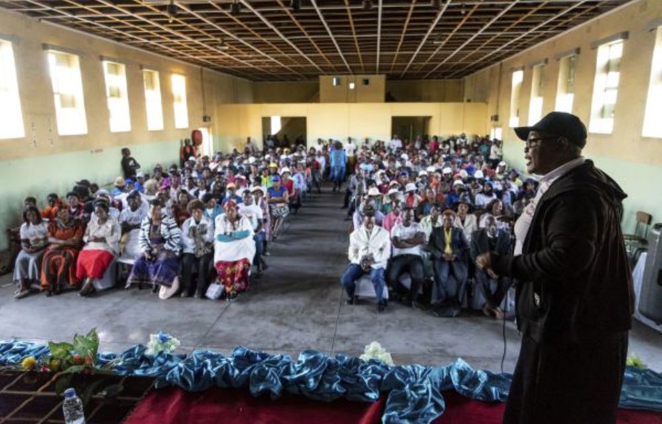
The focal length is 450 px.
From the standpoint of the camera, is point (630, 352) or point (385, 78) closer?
point (630, 352)

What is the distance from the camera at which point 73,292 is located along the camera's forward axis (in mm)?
5938

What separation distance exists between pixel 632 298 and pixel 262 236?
5.78m

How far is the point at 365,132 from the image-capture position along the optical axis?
1861 centimetres

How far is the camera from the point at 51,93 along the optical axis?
9.08 metres

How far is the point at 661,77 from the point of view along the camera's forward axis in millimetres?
6750

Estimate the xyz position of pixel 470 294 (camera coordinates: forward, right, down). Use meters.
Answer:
(5.32, 1.66, 0.98)

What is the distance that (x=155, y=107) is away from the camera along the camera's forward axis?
45.3 ft

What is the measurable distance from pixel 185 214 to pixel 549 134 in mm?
5821

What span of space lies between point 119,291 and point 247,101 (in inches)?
727

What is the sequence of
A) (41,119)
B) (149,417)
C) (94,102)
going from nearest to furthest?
(149,417) → (41,119) → (94,102)

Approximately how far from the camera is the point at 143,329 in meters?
4.86

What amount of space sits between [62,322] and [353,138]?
48.6ft

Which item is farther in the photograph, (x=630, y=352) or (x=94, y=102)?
(x=94, y=102)

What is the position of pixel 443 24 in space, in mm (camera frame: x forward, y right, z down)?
(9734, 2440, -4066)

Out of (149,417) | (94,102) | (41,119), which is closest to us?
(149,417)

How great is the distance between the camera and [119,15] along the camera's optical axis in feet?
28.0

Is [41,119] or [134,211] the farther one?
[41,119]

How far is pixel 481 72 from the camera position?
18297mm

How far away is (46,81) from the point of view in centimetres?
891

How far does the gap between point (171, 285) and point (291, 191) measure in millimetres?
4395

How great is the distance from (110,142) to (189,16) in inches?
170

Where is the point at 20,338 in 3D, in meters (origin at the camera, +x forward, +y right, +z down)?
(4.64, -3.22, 1.32)
